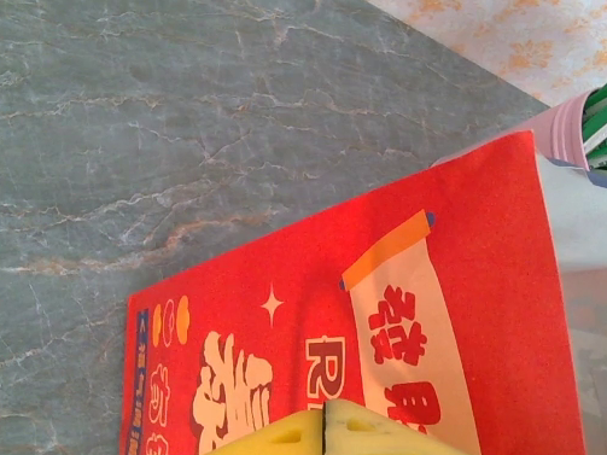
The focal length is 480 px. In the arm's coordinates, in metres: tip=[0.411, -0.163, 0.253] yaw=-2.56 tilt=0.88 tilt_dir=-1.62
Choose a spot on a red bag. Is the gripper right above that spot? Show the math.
Red bag: at (408, 302)
Spot straight below the gripper: (107, 384)
Error right in the picture ≈ 0.015 m
Error up in the picture ≈ 0.025 m
Picture right, in the arm's axes = (cos(yaw), sin(yaw)) = (cos(-2.56), sin(-2.56)) = (-0.836, -0.549)
Picture up, in the arm's axes = (-sin(yaw), cos(yaw)) = (0.549, -0.836)
Move = error right × picture right + error up × picture up = 0.015 × (-0.836, -0.549) + 0.025 × (0.549, -0.836) = (0.001, -0.029) m
Goal = tip + move = (0.411, -0.163) + (0.001, -0.029) = (0.412, -0.192) m
Length of the move = √(0.001² + (-0.029)²) = 0.029 m
Lined up (within 0.02 m)? 0.029 ≥ 0.02, so no
